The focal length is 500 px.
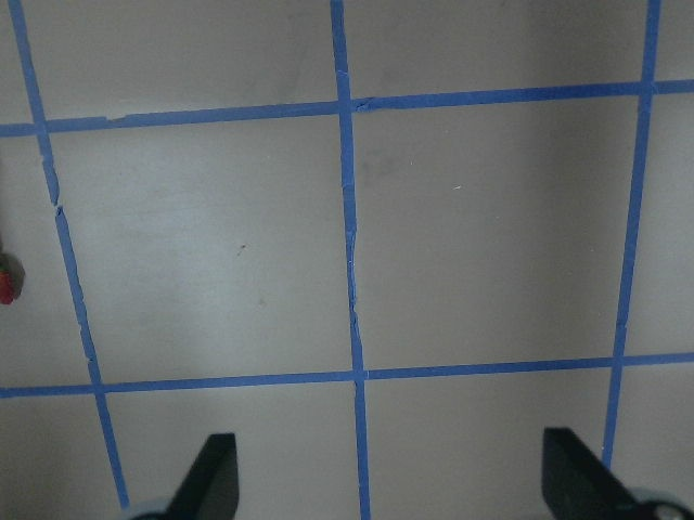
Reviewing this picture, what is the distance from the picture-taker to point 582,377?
0.47 metres

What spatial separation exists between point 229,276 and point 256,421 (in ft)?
0.48

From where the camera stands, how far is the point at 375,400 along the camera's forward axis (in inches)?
18.74

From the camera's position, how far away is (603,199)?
42.0cm

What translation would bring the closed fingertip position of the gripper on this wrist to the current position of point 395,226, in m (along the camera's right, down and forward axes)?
(0.027, -0.087, 0.267)

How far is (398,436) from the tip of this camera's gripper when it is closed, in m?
0.35

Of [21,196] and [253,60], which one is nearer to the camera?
[253,60]

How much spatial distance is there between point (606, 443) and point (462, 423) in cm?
14.4

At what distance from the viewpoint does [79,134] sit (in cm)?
40.4

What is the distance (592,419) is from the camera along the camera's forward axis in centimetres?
48.2

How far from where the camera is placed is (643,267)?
43.7cm

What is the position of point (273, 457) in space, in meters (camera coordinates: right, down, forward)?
(-0.073, 0.193, 0.495)

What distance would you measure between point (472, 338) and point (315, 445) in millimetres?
185

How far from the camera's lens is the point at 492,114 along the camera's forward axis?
40.0 cm

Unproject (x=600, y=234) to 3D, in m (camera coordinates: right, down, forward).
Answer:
(0.214, -0.023, 0.429)

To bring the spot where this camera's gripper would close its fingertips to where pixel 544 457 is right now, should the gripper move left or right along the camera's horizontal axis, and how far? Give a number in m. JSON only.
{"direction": "right", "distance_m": 0.044}

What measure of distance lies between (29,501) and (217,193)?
38.2 centimetres

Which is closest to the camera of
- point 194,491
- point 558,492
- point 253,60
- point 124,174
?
point 194,491

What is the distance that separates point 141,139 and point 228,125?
0.235ft

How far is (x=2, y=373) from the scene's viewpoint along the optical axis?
1.529 ft

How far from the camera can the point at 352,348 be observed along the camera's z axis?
0.46 meters

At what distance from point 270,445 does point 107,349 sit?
177 mm

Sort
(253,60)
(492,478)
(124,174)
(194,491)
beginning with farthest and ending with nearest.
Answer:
(492,478) > (124,174) > (253,60) > (194,491)

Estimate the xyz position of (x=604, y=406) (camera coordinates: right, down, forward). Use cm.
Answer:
(24.3, 13.8, 47.7)

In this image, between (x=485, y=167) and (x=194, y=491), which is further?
(x=485, y=167)

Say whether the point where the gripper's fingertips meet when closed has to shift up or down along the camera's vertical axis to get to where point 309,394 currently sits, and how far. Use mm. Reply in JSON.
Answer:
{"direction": "down", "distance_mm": 68}

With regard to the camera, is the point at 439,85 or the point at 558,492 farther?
the point at 439,85
